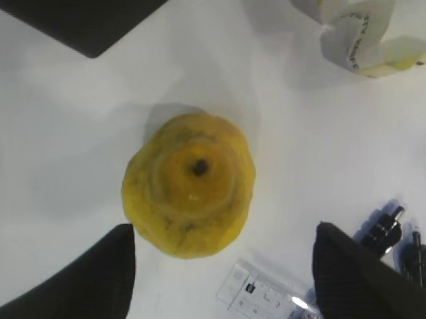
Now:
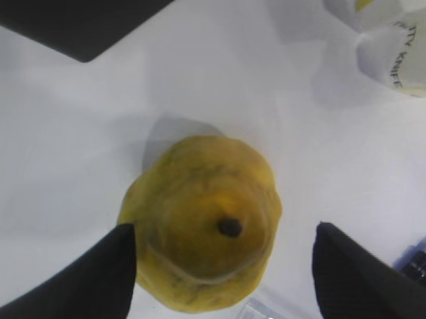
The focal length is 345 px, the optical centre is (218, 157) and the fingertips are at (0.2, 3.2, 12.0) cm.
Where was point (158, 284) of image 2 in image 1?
[155, 230]
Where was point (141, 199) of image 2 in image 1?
[140, 163]
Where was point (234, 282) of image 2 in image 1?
[215, 227]
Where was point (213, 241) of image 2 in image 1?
[190, 180]
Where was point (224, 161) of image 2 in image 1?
[203, 130]
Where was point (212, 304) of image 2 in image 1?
[199, 246]
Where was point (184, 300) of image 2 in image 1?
[176, 241]
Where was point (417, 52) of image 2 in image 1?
[370, 38]
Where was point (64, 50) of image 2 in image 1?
[75, 47]
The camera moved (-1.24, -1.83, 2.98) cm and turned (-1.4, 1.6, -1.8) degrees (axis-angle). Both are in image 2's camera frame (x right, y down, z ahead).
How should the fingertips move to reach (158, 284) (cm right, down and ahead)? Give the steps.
Same point in image 1: (155, 230)
Lens distortion: small
Corrected for the turn = (155, 230) rotated by (1.4, -1.6, 1.8) degrees = (143, 219)
Shift in y = 219 − 284 = -65 px
Pixels from centre = 219 − 157 = 62 px
Depth = (focal length × move down − pixels from centre × move ahead) ÷ shift = (345 × (-1.83) − 62 × 2.98) ÷ (-65) = (-631.35 − 184.76) ÷ (-65) = -816.11 ÷ (-65) = 12.6 cm
Right of the camera = (x − centre x) × depth ÷ focal length = (158 − 218) × 12.6 ÷ 345 = -2.2 cm
Down from the camera = (y − centre y) × depth ÷ focal length = (284 − 157) × 12.6 ÷ 345 = 4.6 cm
From the fingertips = (right, down, depth) − fingertips = (-2.2, 4.6, 12.6) − (0.2, 3.2, 12.0) = (-2.4, 1.4, 0.6) cm
Between the fingers? maybe
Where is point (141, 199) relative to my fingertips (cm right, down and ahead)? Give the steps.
Same point in image 1: (140, 163)
Lens distortion: small
Corrected for the turn = (140, 163) rotated by (1.4, -1.6, 1.8) degrees = (130, 152)
Shift in y = 152 − 199 = -47 px
Pixels from centre = 152 − 157 = -5 px
Depth = (focal length × move down − pixels from centre × move ahead) ÷ shift = (345 × (-1.83) − (-5) × 2.98) ÷ (-47) = (-631.35 − (-14.9)) ÷ (-47) = -616.45 ÷ (-47) = 13.1 cm
Right of the camera = (x − centre x) × depth ÷ focal length = (141 − 218) × 13.1 ÷ 345 = -2.9 cm
Down from the camera = (y − centre y) × depth ÷ focal length = (199 − 157) × 13.1 ÷ 345 = 1.6 cm
From the fingertips = (right, down, depth) − fingertips = (-2.9, 1.6, 13.1) − (0.2, 3.2, 12.0) = (-3.1, -1.6, 1.1) cm
Between the fingers? no
